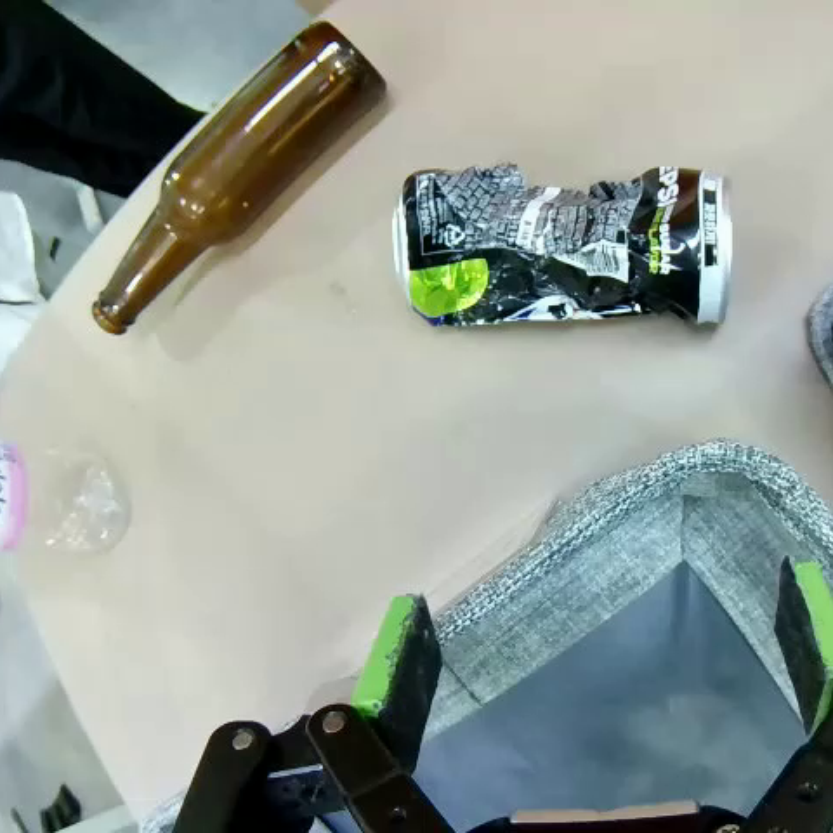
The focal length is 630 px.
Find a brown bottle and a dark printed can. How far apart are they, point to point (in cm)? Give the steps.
Brown bottle: at (318, 85), depth ≈ 25.4 cm
Dark printed can: at (491, 250), depth ≈ 23.2 cm
Offset across the image ≈ 12.1 cm
Depth offset = 25.4 - 23.2 = 2.2 cm
Total distance = √(offset across the image² + depth offset²) = √(12.1² + 2.2²) = 12.3 cm
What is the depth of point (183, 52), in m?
1.592
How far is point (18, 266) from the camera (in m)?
0.484
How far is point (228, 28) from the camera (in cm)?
154.4
